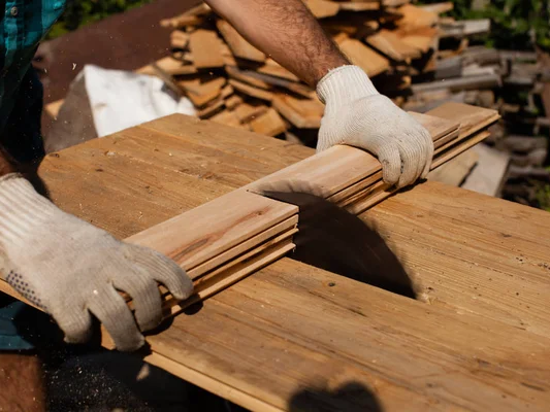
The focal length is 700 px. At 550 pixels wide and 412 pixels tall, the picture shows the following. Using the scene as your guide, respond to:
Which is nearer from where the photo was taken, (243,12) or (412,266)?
(412,266)

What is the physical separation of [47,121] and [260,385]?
3.70 meters

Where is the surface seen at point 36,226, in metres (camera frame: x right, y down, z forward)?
(-0.56, 0.05, 1.66)

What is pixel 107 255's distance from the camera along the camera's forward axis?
5.20ft

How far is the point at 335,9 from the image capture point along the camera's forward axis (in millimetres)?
4590

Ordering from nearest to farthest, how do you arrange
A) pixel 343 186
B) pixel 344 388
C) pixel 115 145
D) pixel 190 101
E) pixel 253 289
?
pixel 344 388 < pixel 253 289 < pixel 343 186 < pixel 115 145 < pixel 190 101

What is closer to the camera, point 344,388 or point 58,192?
point 344,388

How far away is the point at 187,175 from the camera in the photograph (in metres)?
2.46

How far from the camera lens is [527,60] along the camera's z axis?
648cm

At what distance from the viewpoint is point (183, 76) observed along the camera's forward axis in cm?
501

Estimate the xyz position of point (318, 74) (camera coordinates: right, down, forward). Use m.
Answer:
(0.17, -0.51, 2.72)

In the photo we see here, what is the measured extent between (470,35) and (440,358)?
552 centimetres

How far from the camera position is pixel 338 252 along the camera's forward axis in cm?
207

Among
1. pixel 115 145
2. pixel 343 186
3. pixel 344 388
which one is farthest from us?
pixel 115 145

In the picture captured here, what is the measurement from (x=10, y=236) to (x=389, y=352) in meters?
0.91

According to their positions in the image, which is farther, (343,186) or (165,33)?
(165,33)

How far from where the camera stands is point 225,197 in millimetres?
2055

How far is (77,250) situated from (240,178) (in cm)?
94

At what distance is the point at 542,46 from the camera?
266 inches

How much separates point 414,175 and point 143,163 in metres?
0.96

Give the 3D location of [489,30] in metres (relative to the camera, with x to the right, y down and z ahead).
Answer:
(2.03, -1.67, 6.69)

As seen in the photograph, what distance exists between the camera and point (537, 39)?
680 cm

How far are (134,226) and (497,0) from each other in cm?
618
